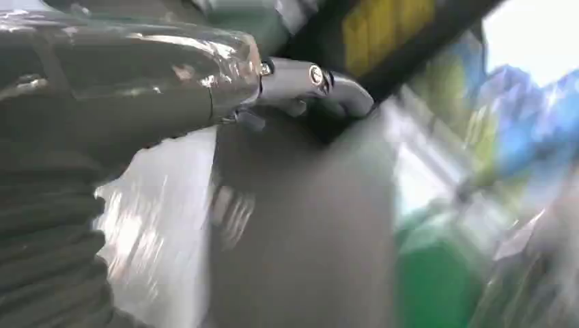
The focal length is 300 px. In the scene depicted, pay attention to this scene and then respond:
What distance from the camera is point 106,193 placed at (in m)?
0.185

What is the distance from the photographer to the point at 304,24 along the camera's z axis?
12.03 inches

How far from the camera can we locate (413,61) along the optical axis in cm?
29.1

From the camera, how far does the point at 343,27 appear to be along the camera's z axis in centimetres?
29.5

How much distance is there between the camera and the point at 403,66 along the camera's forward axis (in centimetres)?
29.7

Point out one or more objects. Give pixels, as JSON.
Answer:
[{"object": "parcel", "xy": [156, 225]}]
